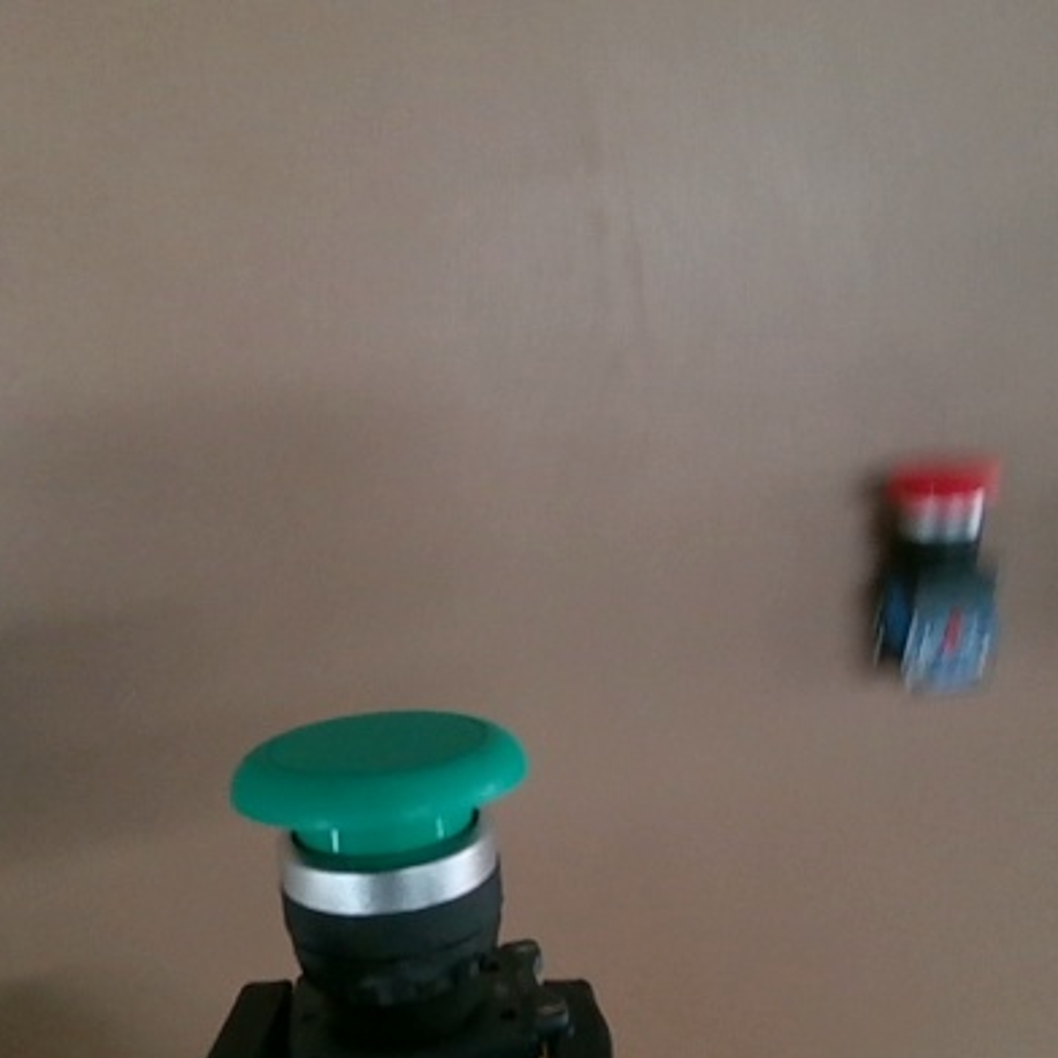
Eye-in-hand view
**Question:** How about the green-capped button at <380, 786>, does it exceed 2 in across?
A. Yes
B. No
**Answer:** B

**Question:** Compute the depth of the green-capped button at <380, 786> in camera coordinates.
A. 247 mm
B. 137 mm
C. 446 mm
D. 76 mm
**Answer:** B

